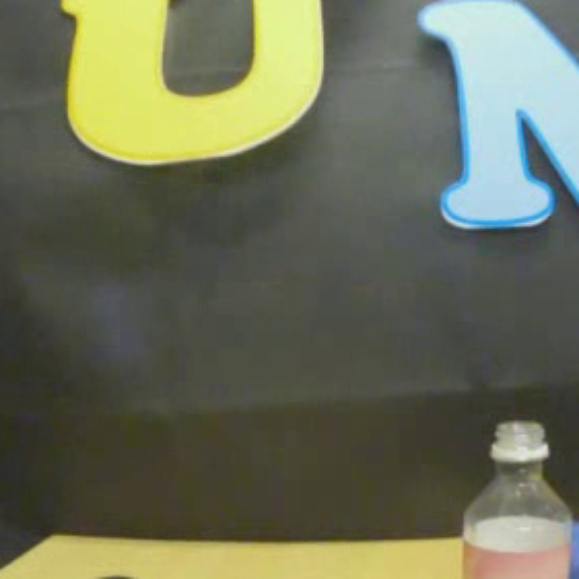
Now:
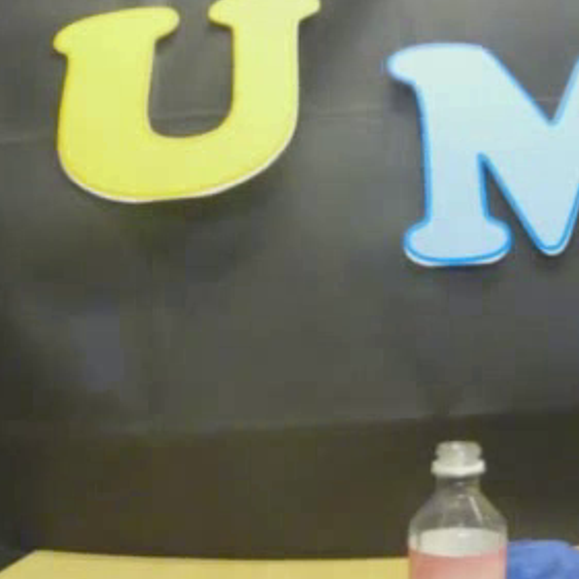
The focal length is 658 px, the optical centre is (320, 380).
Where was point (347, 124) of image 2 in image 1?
[376, 81]
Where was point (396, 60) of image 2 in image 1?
[426, 14]
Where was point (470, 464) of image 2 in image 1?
[534, 448]
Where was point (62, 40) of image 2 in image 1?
[70, 0]
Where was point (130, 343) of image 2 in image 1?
[149, 314]
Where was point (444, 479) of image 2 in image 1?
[504, 464]
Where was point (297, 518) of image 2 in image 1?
[329, 499]
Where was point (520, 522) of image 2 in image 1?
[578, 508]
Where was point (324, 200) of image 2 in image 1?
[354, 160]
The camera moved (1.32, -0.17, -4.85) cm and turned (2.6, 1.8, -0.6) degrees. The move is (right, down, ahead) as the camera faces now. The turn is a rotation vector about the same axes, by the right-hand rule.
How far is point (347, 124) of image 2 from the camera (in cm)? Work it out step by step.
Match in image 1: (376, 81)
Lens distortion: too large to triangulate
Depth ~ 73.7 cm
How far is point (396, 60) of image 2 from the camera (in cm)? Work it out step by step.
Match in image 1: (426, 14)
Lens distortion: too large to triangulate
Depth ~ 73.0 cm
